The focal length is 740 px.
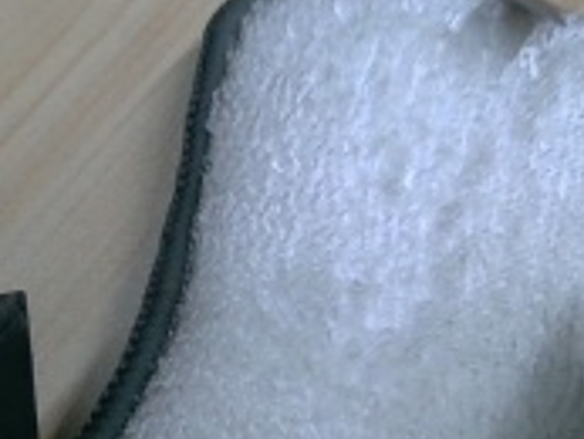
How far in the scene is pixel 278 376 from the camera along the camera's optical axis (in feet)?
0.300

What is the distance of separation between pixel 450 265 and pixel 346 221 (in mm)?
16

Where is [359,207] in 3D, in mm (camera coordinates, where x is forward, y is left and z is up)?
(105, -9, 2)

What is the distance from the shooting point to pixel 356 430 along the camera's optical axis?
8.9cm

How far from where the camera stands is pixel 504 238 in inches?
4.19

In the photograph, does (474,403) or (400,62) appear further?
(400,62)

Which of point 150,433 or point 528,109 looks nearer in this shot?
point 150,433

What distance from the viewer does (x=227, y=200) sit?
0.104 metres

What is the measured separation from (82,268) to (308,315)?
0.044 metres

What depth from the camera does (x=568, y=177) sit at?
0.116m

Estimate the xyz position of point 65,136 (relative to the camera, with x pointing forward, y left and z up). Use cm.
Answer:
(13.1, 4.0, 1.5)

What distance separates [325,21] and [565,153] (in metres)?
0.046

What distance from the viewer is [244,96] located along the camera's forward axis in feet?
0.386

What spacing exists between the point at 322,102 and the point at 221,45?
0.021 metres

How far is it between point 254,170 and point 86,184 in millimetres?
36

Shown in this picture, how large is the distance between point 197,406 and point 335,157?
0.043 m

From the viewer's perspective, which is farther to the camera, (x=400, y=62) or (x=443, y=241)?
(x=400, y=62)

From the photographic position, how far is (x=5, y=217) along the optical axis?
0.399 ft

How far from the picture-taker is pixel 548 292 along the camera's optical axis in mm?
103

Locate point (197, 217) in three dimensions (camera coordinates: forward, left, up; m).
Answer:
(0.103, 0.013, 0.000)

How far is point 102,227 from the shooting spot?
12.4 centimetres
